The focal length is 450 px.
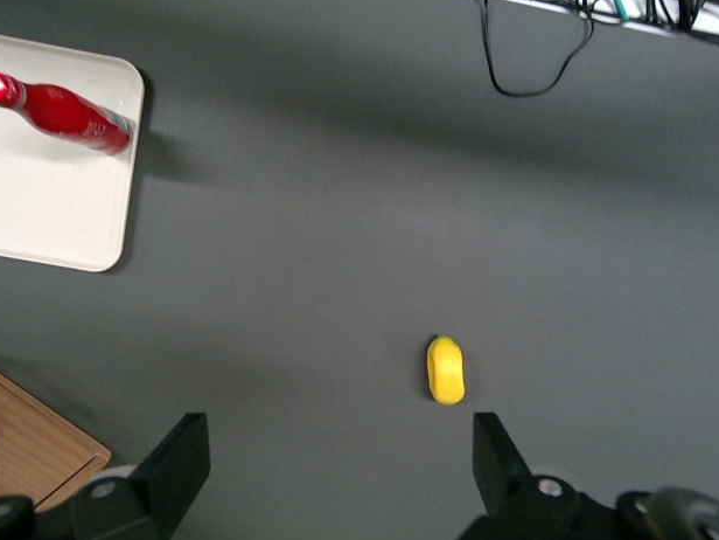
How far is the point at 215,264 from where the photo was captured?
584 millimetres

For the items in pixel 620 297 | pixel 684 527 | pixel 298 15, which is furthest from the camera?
pixel 620 297

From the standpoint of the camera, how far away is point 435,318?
59.7 cm

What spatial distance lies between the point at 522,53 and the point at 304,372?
0.504m

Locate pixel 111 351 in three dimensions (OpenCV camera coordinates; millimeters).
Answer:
(-325, 107, 590)

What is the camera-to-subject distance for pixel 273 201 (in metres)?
0.580

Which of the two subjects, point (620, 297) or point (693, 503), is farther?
point (620, 297)

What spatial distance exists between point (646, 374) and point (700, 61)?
16.69 inches

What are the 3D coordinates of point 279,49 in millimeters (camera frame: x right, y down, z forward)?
(-101, -278, 564)

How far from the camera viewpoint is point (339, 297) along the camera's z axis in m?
0.592

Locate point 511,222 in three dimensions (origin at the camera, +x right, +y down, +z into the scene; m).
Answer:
(0.201, -0.062, 0.590)

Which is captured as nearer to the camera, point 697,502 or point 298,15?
point 697,502

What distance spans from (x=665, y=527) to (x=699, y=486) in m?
0.740

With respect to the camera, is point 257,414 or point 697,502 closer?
point 697,502

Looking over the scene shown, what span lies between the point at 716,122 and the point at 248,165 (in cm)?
62.1

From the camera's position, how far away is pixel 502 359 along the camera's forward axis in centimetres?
60.5

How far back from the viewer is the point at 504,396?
60.9 centimetres

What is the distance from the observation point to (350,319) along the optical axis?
59.5 cm

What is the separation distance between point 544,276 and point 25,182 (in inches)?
26.88

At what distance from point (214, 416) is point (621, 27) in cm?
74.1

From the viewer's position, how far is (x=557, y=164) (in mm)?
586

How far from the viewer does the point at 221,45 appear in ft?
1.844

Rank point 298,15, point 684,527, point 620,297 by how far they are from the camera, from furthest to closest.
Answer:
point 620,297, point 298,15, point 684,527
